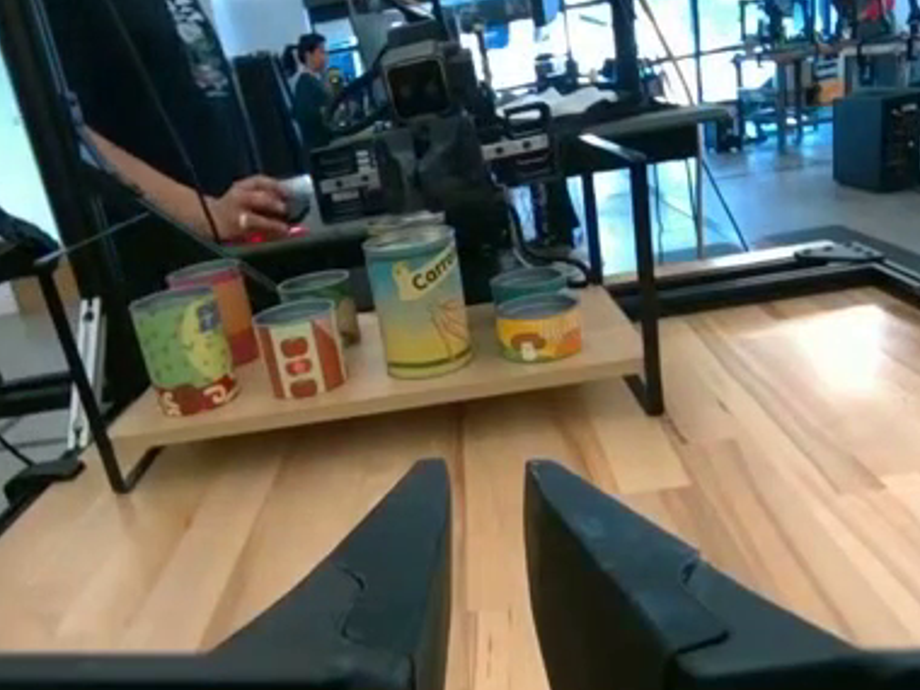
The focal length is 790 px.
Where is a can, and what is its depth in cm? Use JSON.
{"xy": [412, 255], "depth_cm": 54.5}
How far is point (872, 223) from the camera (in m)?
4.008
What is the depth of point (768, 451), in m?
0.483
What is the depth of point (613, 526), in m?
0.083
